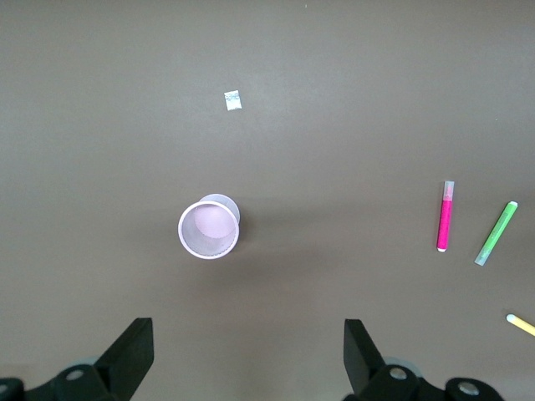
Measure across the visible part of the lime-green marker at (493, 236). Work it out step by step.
Real span ≈ 13.0 cm
Edges: (478, 263), (514, 201)
Span in the image = √((514 − 478)² + (263 − 201)²) = 72 px
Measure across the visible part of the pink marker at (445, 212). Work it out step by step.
Real span ≈ 13.1 cm
Edges: (441, 251), (449, 181)
Span in the image = √((449 − 441)² + (251 − 181)²) = 70 px
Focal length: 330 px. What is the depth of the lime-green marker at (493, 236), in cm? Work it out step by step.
Depth = focal length × real span ÷ span in the image = 330 × 13.0 ÷ 72 = 59.6 cm
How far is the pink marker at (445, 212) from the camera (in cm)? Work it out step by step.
Depth = focal length × real span ÷ span in the image = 330 × 13.1 ÷ 70 = 61.8 cm
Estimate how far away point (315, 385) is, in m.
0.652
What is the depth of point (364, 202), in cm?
58.8
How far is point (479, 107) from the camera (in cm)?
56.4
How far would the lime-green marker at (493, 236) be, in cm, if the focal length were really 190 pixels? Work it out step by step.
Depth = focal length × real span ÷ span in the image = 190 × 13.0 ÷ 72 = 34.3 cm
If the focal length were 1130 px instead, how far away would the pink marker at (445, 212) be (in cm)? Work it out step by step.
Depth = focal length × real span ÷ span in the image = 1130 × 13.1 ÷ 70 = 211.5 cm
